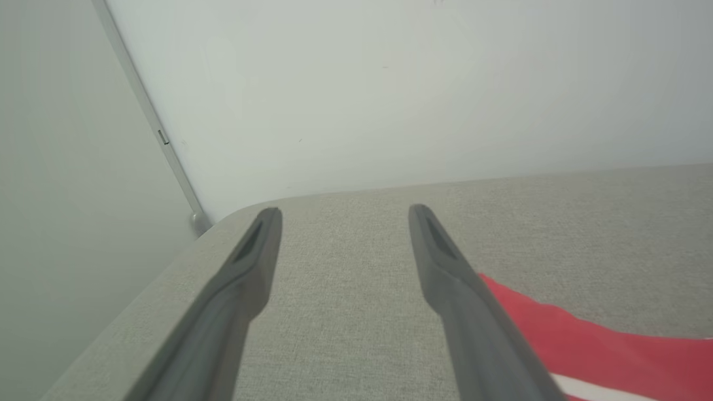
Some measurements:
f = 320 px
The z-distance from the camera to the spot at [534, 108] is 0.570 m.
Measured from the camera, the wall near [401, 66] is 0.590 m away.
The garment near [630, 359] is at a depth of 0.185 m.
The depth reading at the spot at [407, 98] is 0.616 m.
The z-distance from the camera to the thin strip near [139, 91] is 0.725 m.
